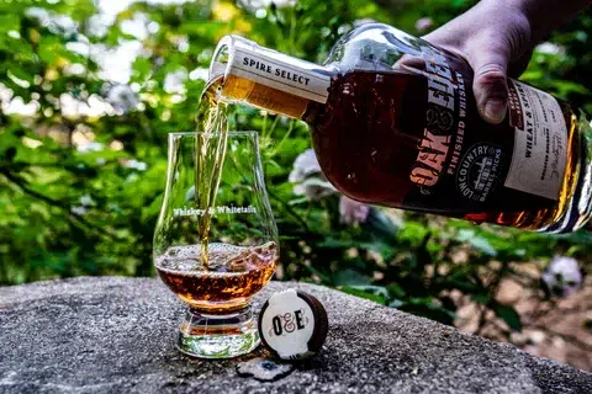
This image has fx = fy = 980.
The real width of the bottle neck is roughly 0.029 m.
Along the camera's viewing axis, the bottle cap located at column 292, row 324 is 0.487 m out.
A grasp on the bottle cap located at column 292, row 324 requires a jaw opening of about 0.034 m.
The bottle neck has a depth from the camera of 0.478 m.
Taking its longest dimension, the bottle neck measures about 0.059 m.
